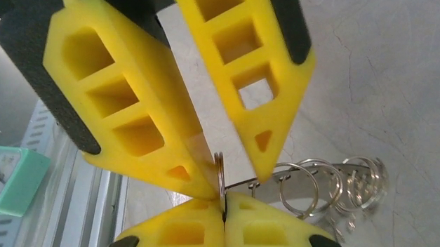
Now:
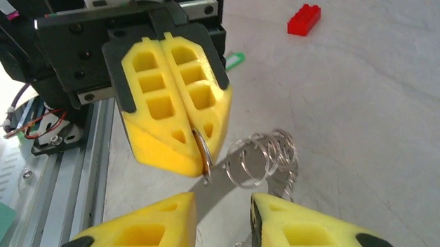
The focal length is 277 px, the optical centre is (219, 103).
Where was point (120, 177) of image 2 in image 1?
hidden
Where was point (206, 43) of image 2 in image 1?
moved
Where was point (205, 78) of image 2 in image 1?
moved
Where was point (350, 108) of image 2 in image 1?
[431, 81]
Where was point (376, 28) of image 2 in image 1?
out of view
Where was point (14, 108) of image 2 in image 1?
hidden
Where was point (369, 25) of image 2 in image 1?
out of view
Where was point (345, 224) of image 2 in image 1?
on the gripper
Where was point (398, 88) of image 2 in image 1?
out of view
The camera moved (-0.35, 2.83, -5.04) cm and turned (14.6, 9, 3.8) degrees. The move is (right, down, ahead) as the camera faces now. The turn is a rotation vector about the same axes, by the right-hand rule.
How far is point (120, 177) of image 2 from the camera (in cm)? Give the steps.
Match in image 1: hidden, so can't triangulate
Estimated depth ~ 30.2 cm
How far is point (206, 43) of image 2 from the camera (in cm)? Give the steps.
Match in image 1: it moved, so can't triangulate
Estimated depth ~ 13.9 cm
